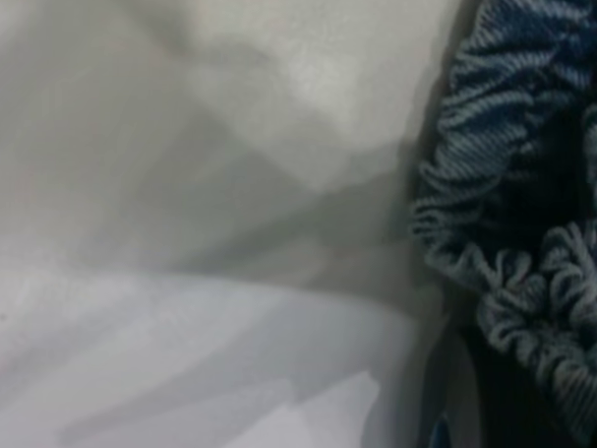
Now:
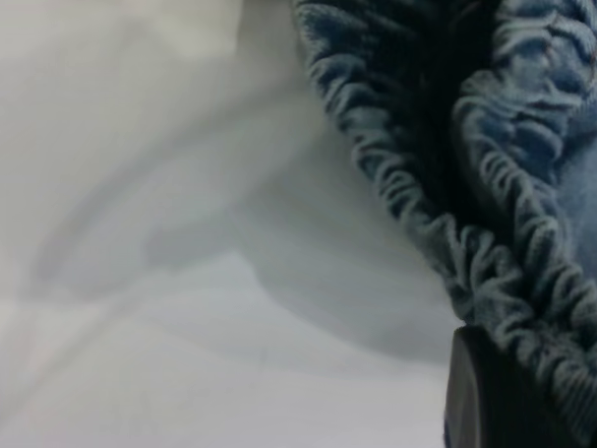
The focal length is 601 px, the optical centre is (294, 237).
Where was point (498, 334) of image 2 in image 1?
moved
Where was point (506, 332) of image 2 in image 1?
moved
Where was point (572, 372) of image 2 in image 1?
on the gripper
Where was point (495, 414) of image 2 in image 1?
on the gripper
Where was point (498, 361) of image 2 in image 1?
on the gripper
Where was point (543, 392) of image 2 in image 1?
on the gripper
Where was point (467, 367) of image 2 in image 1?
on the gripper
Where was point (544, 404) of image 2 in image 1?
on the gripper
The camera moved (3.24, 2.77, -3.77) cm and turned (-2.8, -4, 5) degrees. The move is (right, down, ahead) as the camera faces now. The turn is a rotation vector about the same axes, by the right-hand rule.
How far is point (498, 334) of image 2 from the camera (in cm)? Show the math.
Same point in image 1: it moved, so can't triangulate
Depth ≈ 11.7 cm
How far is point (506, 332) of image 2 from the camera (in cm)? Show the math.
Same point in image 1: it moved, so can't triangulate
Depth ≈ 11.7 cm
